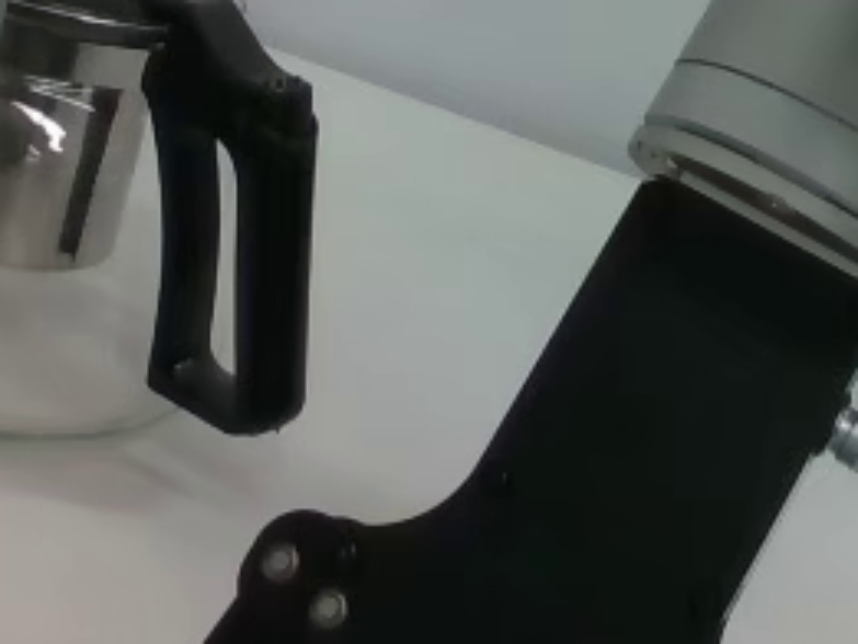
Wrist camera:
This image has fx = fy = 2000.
Query: Let me know the depth of the black handle near (218,90).
A. 107 centimetres
B. 10 centimetres
C. 22 centimetres
D. 49 centimetres
Result: D.
Query: Before I go further, how long is the black handle near (218,90)?
A. 11 centimetres
B. 3 centimetres
C. 6 centimetres
Result: A.
